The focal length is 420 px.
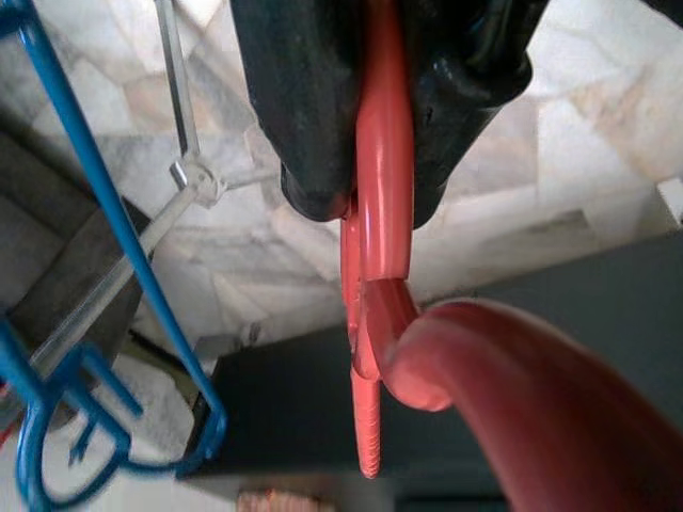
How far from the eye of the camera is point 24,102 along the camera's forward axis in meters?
0.899

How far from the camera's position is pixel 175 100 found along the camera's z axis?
56.4cm

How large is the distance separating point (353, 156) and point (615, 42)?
33.02 inches

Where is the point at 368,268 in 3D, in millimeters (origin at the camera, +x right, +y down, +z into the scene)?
(4, 1, 66)

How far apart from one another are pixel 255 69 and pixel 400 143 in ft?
0.074

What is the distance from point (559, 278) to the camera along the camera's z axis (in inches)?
31.56

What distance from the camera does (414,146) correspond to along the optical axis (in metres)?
0.064

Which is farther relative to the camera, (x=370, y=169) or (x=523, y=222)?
(x=523, y=222)

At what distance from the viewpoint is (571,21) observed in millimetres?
675

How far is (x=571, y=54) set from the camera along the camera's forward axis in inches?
27.99

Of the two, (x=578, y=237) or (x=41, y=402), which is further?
(x=578, y=237)

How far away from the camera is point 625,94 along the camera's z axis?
74.5cm

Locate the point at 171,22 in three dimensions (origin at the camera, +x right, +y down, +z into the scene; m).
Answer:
(-0.239, -0.334, 0.584)

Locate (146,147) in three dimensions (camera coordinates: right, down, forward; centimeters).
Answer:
(-46.0, -27.1, 98.8)

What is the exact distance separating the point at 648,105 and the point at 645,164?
0.123 meters

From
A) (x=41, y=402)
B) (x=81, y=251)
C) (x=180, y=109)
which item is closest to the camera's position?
(x=41, y=402)

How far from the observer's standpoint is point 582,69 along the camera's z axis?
0.726 metres

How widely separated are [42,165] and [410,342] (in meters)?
1.094

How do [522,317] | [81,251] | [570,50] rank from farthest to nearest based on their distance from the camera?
[81,251], [570,50], [522,317]

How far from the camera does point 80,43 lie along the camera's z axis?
0.830m

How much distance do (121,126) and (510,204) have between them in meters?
0.894

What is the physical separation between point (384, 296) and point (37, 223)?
1.034 m
